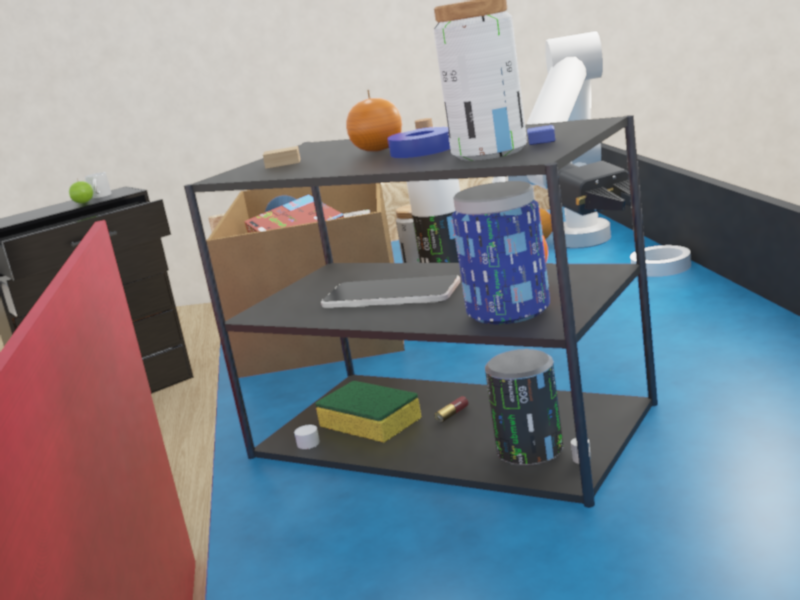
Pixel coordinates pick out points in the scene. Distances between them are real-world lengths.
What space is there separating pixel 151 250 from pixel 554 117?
2003mm

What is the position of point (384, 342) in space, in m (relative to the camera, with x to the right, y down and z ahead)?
(-0.024, 0.065, 1.419)

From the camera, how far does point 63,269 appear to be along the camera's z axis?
1589 mm

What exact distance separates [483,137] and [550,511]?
377 mm

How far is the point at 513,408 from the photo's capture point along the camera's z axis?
3.229 ft

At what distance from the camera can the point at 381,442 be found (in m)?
1.119

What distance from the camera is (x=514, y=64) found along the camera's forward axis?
0.887m

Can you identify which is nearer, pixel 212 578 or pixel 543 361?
pixel 212 578

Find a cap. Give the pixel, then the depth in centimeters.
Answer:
(307, 437), 113.1 centimeters

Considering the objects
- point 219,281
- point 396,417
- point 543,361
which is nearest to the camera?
point 543,361

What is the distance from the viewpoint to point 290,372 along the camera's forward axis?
4.645 ft

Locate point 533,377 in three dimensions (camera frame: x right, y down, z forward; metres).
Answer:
(0.140, 0.081, 0.972)

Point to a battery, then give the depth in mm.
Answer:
[451, 409], 1149 mm

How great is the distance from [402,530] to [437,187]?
0.743 m

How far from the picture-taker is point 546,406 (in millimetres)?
987

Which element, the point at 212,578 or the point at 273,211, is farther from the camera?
the point at 273,211

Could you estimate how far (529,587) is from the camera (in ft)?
2.698

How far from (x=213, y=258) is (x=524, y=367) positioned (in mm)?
576

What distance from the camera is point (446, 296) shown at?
1.050m
